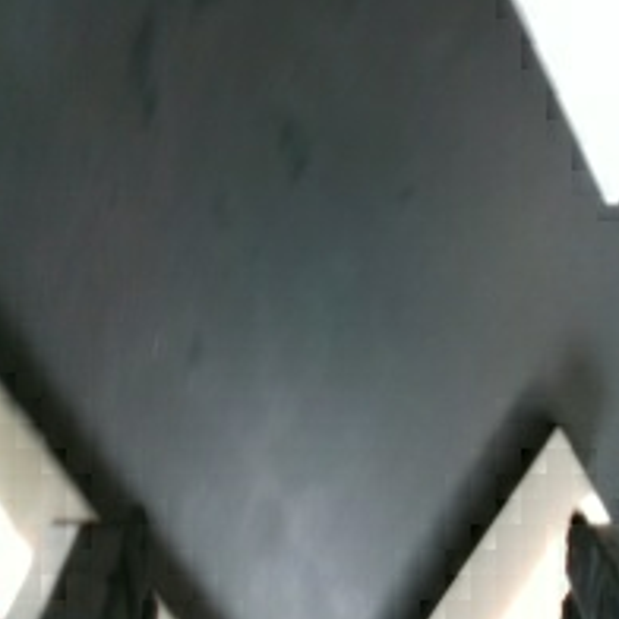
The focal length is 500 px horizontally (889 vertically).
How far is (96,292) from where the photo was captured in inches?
7.81

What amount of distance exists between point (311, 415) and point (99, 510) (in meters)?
0.09

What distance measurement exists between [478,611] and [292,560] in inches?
3.10

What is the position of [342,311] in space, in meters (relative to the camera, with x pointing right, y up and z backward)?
(0.013, 0.000, -0.199)

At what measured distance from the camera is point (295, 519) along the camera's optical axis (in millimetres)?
217

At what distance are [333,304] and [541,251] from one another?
0.271 ft

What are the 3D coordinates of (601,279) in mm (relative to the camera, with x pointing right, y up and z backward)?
(116, 7, -196)

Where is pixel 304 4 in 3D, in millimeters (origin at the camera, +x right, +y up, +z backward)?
(-2, 61, -177)

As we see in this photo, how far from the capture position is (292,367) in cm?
20.4

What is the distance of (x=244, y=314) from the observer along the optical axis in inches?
7.86

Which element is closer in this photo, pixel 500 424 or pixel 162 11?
pixel 162 11

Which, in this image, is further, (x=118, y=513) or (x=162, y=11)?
(x=118, y=513)

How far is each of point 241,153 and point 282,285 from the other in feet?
0.11

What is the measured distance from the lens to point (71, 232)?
0.19m

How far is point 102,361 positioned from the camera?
8.03 inches

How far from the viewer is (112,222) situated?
0.633ft

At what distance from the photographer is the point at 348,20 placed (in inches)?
7.01

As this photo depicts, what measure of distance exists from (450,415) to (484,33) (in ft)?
0.28

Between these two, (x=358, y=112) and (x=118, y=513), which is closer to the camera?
(x=358, y=112)

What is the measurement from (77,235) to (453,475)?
0.16 meters

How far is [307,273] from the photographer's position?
0.643 ft
